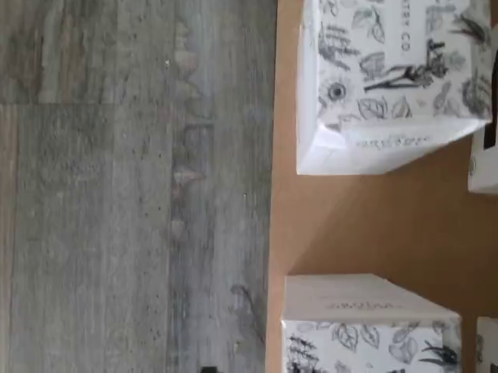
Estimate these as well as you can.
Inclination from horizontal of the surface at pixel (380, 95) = 10°
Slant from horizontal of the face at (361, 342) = 7°
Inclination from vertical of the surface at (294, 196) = 86°
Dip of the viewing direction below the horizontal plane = 85°
